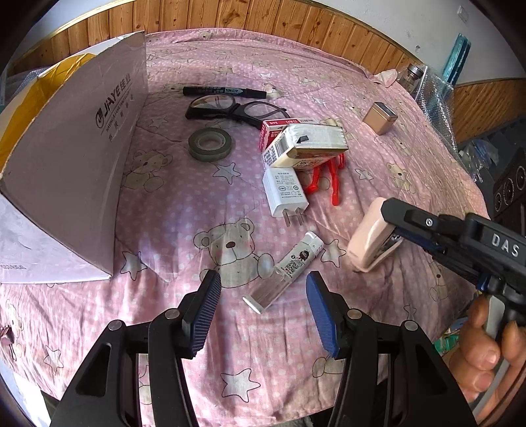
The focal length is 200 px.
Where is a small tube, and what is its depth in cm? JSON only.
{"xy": [287, 270], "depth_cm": 15.1}
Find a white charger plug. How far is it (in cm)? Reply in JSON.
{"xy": [285, 196], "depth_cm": 16.9}
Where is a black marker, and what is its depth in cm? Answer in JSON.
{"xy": [189, 89], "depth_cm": 25.0}
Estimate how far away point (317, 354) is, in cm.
12.4
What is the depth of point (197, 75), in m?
0.29
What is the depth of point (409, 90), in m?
0.51
